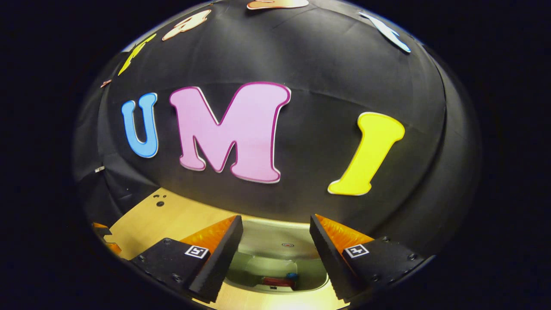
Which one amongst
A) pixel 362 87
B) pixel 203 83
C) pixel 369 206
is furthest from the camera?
pixel 369 206

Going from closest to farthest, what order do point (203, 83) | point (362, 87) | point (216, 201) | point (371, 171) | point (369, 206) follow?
point (362, 87) → point (203, 83) → point (371, 171) → point (369, 206) → point (216, 201)

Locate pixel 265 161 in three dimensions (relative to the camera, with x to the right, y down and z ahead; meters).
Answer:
(-0.027, 0.005, 0.364)

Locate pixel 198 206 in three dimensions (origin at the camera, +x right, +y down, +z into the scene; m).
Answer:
(-0.409, 0.279, 0.614)

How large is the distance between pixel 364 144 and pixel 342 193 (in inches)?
7.65

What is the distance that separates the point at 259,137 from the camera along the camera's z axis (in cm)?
32.8

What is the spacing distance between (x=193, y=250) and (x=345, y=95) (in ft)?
1.18

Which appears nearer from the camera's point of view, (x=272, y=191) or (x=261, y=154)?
(x=261, y=154)

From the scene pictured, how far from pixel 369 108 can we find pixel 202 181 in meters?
0.58

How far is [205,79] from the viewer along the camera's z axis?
256 millimetres

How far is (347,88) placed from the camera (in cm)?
23.7

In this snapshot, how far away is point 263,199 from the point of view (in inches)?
18.14

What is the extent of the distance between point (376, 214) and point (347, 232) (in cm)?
56.5

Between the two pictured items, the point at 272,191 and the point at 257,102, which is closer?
the point at 257,102

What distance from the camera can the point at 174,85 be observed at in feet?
0.85

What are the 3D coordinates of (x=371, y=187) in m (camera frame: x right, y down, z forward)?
(0.318, 0.105, 0.373)

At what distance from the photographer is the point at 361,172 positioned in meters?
0.34

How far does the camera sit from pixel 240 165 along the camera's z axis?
1.251 feet

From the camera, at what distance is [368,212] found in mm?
450

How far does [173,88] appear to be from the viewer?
0.26 meters

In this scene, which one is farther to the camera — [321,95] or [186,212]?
[186,212]

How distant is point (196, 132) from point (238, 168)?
16.8 cm

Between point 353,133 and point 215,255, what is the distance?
35.1 cm
